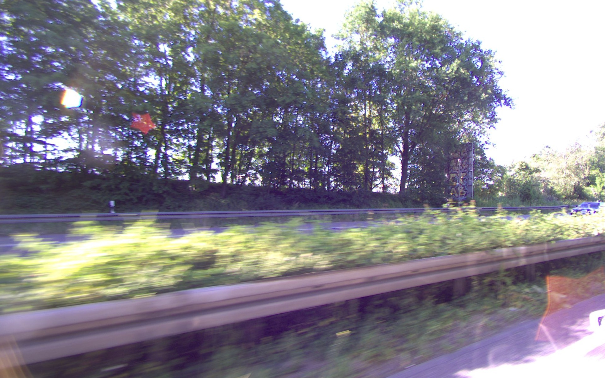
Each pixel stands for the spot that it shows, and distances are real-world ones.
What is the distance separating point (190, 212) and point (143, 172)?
4175 millimetres

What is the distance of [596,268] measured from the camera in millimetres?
5931

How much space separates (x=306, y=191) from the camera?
22570 mm

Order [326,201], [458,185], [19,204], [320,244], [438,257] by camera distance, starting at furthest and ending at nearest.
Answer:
[458,185] > [326,201] > [19,204] > [438,257] > [320,244]

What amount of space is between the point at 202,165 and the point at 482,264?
17.1m

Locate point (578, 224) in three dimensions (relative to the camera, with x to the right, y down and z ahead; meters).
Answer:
(5.53, 0.64, 6.28)

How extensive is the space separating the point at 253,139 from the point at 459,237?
16.2 m

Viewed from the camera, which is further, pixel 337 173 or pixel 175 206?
pixel 337 173

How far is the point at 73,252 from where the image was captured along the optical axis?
870cm

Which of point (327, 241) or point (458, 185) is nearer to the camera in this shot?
point (327, 241)

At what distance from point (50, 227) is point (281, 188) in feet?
48.7

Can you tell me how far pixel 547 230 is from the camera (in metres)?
5.41

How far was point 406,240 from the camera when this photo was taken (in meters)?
3.72

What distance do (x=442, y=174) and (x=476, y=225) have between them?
87.0 feet

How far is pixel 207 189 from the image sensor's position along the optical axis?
2097 centimetres

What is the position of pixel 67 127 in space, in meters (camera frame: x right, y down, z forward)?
(-12.10, -3.15, 15.82)

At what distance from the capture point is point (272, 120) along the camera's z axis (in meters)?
17.3

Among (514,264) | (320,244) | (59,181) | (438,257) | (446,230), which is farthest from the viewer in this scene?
(59,181)

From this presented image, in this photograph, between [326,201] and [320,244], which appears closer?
[320,244]

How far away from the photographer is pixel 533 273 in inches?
234

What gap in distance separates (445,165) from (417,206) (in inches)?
396

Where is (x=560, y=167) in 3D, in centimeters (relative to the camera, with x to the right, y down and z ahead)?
(4202, -370, 5100)

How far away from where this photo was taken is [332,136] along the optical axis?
23302 millimetres
